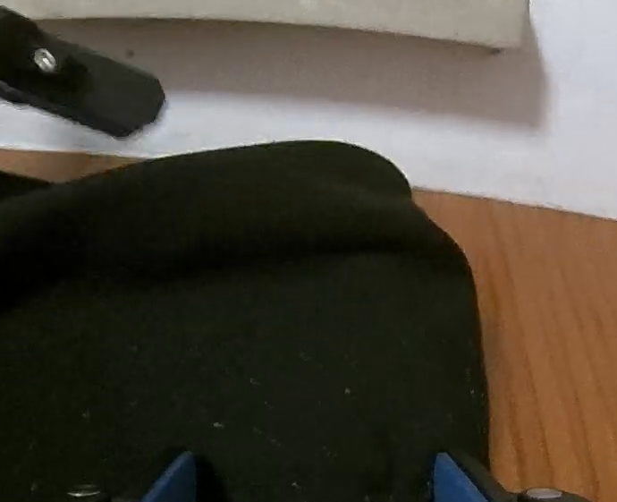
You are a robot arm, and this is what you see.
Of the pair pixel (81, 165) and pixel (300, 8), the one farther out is pixel (81, 165).
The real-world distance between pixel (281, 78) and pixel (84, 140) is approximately 4.7 inches.
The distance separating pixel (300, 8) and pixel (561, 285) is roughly 6.5 inches.
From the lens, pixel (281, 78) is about 13.2 inches away.
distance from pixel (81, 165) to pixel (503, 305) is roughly 9.2 inches
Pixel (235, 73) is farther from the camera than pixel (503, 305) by 3.1 inches.
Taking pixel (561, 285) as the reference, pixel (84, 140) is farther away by 3.6 inches.
